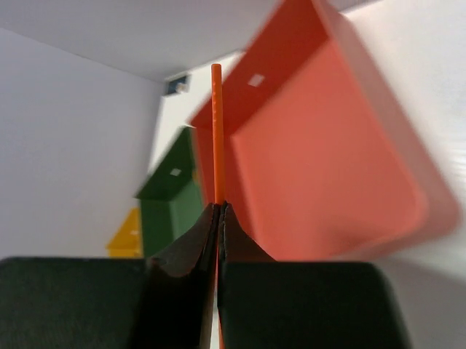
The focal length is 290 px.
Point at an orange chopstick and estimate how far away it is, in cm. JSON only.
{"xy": [217, 99], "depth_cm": 14.5}
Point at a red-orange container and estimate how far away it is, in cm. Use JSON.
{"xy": [333, 178], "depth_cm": 23.8}
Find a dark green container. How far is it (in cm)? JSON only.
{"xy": [170, 199], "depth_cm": 48.2}
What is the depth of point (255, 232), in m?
0.305
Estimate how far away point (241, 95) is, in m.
0.304
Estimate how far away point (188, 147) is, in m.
0.375
